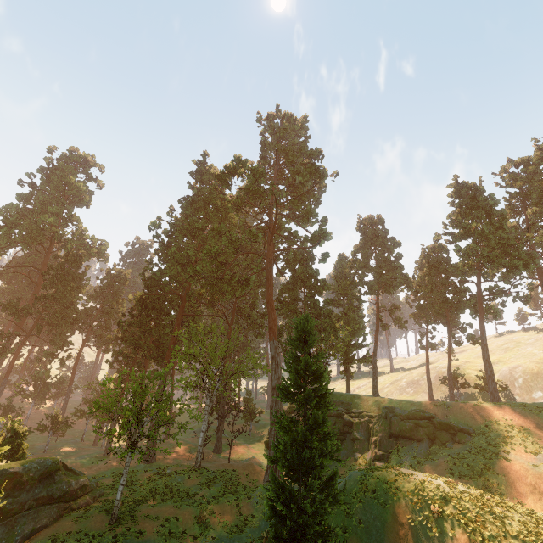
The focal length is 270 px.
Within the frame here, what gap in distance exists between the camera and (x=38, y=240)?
5084 cm

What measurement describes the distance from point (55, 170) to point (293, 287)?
181 ft

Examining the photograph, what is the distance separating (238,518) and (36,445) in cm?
3521

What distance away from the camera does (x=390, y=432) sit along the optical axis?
30.9 meters

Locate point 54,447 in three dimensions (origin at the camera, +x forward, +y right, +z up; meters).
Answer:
(38.19, -30.49, -24.76)

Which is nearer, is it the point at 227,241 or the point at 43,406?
the point at 227,241

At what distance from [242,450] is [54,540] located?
25.0 m

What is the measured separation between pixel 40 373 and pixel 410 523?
5700 centimetres

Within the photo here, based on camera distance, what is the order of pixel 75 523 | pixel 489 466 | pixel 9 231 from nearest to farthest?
pixel 75 523
pixel 489 466
pixel 9 231

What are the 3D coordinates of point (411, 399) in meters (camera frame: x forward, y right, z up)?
(48.00, 24.83, -22.58)

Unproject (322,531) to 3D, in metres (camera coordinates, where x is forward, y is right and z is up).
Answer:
(13.70, 2.59, -13.12)

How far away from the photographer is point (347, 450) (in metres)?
32.9

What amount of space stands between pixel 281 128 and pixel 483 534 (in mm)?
46399

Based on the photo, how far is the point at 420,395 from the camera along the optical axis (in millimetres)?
48812

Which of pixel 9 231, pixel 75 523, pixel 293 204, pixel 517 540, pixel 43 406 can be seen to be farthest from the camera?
pixel 43 406

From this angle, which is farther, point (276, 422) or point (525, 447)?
point (525, 447)

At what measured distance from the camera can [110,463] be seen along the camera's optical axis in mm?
31578

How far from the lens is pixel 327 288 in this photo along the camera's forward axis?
40.8 m

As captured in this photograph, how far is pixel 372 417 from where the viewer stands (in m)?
34.5

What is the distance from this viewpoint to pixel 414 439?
28172 mm

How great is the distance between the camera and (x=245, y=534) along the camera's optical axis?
20.2m

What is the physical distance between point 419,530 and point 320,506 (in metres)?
7.63

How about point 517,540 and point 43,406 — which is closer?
point 517,540
